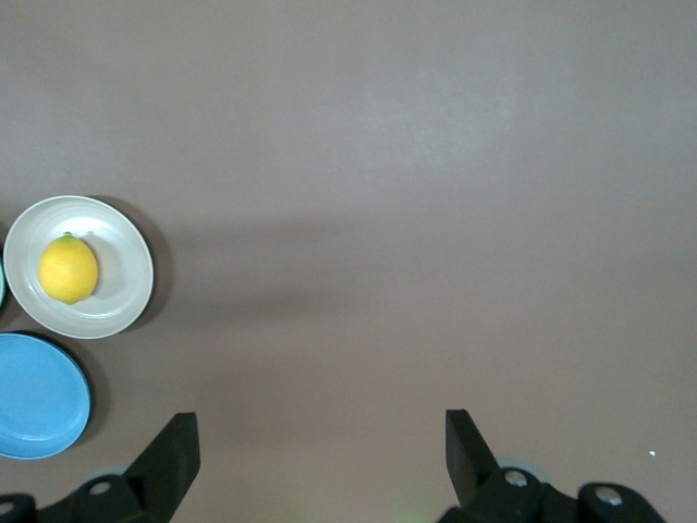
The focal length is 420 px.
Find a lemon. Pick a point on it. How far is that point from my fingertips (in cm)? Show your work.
Where the fingertips would meet: pixel (323, 416), depth ~ 16.4 cm
Lemon: pixel (69, 269), depth ~ 52.0 cm
Forward = object depth - fingertip depth = 52.0 - 16.4 = 35.6 cm
Right of the fingertips ~ -34.1 cm
Down from the fingertips ~ -5.2 cm
Total distance = sqrt(forward**2 + right**2 + down**2) = sqrt(35.6**2 + (-34.1)**2 + (-5.2)**2) = 49.6 cm
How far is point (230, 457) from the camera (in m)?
0.636
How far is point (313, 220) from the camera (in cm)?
56.9
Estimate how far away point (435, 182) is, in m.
0.559
